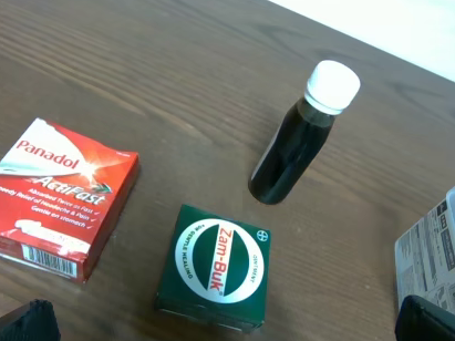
(1) How wide do my fingers need to spread to hold the small green Zam-Buk box at (212, 292)?
(a) 0.241 meters
(b) 0.122 meters
(c) 0.062 meters
Solution: (c)
(2) How wide does the hand have to open to take the white cap at (332, 83)?
(a) 0.015 meters
(b) 0.053 meters
(c) 0.029 meters
(d) 0.099 meters
Solution: (c)
(3) Tell me the distance between the camera and the red Panadol ActiFast box at (37, 217).
(a) 0.051 meters
(b) 0.194 meters
(c) 0.100 meters
Solution: (b)
